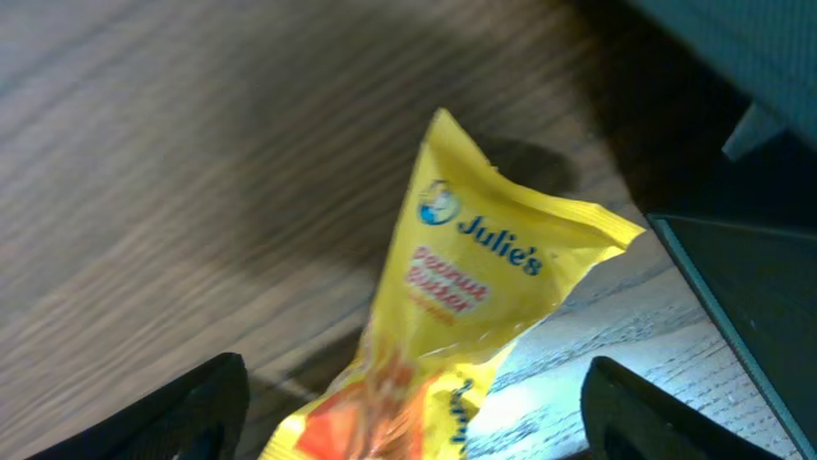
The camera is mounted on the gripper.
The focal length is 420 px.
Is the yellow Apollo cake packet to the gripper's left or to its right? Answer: right
